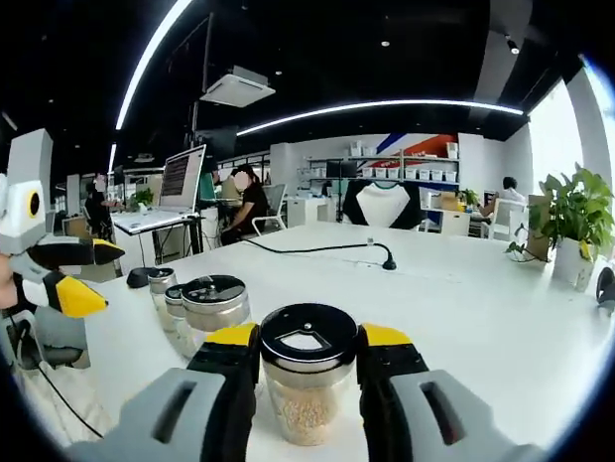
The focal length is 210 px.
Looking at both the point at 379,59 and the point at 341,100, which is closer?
the point at 379,59

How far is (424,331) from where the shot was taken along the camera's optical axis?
245 mm

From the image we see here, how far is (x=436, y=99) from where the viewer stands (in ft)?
8.001

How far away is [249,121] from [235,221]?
136.05 inches

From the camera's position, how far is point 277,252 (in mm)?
638

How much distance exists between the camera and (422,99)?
258.2 cm

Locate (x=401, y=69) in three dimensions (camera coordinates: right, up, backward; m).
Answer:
(1.415, 2.448, -2.215)

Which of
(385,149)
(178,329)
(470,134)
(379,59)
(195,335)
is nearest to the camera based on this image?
(195,335)

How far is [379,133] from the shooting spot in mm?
4782

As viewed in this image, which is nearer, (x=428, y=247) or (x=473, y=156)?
(x=428, y=247)

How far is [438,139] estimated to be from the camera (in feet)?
12.792

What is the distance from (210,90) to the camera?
236.2 centimetres

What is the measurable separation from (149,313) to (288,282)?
0.950ft

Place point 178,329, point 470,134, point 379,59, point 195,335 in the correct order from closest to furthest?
1. point 195,335
2. point 178,329
3. point 379,59
4. point 470,134

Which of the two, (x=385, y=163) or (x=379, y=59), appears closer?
(x=379, y=59)

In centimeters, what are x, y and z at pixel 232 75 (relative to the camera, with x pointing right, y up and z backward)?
(-99.7, 207.6, -208.2)

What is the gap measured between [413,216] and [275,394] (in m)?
1.130

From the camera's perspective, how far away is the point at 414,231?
3.166 ft

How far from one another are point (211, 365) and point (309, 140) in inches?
245.89

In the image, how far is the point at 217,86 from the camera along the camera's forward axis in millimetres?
2299

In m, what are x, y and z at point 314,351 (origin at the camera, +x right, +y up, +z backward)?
(0.003, -0.056, -0.086)

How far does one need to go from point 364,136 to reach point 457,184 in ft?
8.799

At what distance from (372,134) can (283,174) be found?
103.73 inches
